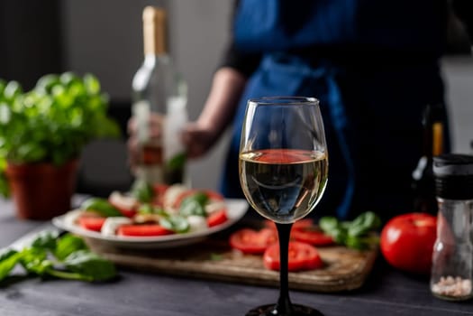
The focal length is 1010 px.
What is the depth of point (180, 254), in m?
1.40
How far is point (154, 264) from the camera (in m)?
1.35
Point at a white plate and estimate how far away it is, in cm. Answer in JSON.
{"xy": [157, 240], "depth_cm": 137.1}
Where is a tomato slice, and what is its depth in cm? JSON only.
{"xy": [295, 258], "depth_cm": 131.8}
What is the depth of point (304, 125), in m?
1.12
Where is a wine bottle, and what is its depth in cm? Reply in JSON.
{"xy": [159, 106], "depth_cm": 175.0}
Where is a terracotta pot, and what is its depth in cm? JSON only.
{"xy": [42, 189], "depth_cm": 162.5}
